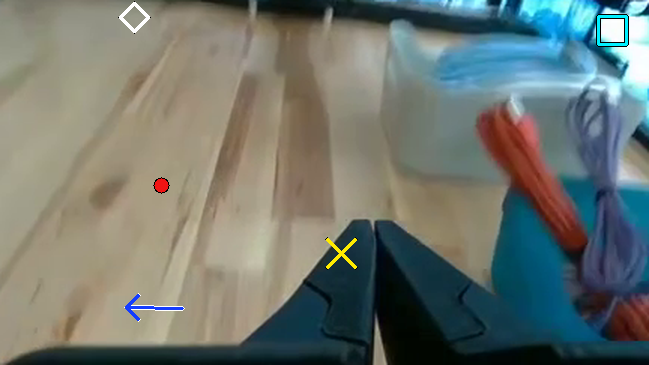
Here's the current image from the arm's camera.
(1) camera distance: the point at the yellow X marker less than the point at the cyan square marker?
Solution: Yes
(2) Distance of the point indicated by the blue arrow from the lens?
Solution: 0.253 m
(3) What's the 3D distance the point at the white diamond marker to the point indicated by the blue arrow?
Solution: 0.455 m
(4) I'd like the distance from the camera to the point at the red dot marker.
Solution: 0.335 m
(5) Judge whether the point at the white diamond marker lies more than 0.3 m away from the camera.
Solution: Yes
